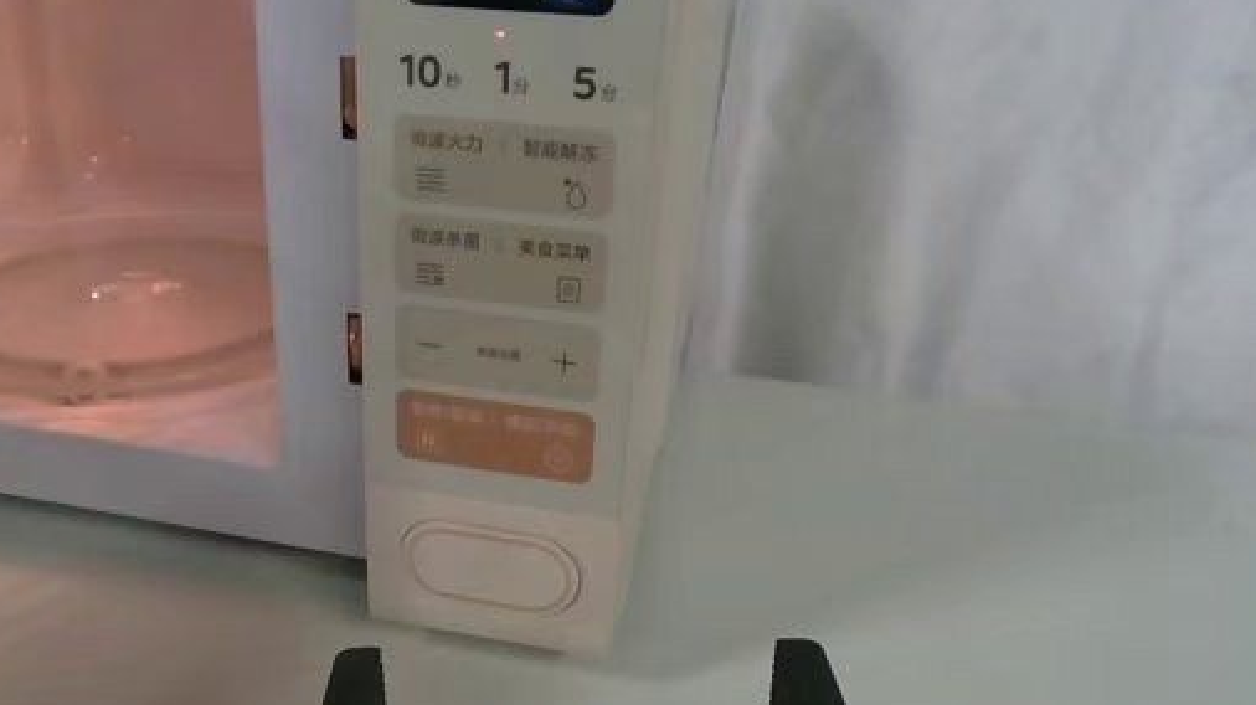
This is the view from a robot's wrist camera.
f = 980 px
1. Can you estimate how far the button seen at x=480, y=569 is from the orange key seen at x=490, y=440?
a) 4.6 cm
b) 8.2 cm
c) 2.6 cm
a
2. How long do you think the orange key seen at x=490, y=440 is?
a) 9.4 cm
b) 3.7 cm
c) 2.3 cm
d) 5.9 cm
d
3. How far back from the lens is the button seen at x=480, y=569?
a) 30.5 cm
b) 59.5 cm
a
4. How long is the button seen at x=480, y=569 in reality?
a) 3.4 cm
b) 5.6 cm
c) 2.0 cm
b
